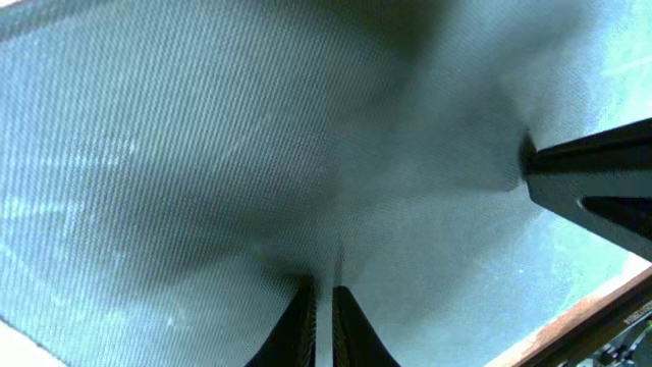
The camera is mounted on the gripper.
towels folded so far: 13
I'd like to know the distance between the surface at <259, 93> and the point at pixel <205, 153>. 1.7 centimeters
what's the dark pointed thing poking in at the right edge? looks like a gripper finger
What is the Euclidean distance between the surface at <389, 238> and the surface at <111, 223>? 7.0 centimeters
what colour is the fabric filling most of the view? It's a greyish blue.
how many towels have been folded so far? 13 towels
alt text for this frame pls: Close-up of a ribbed cloth with dark gripper fingers reaching in from the edges.
